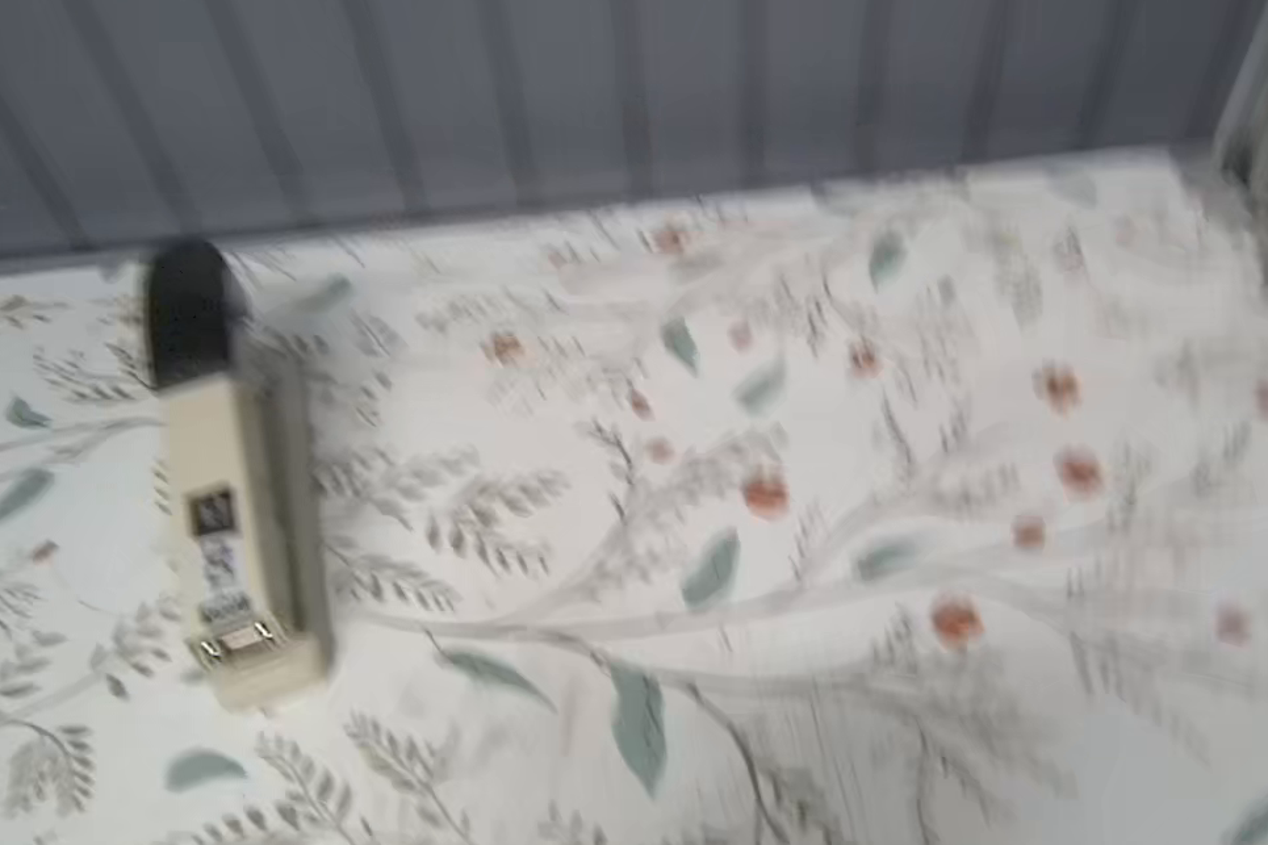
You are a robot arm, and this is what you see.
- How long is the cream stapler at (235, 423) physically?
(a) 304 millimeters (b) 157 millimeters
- b
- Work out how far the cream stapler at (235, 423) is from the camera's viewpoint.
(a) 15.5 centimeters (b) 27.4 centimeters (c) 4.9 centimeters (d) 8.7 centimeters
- b
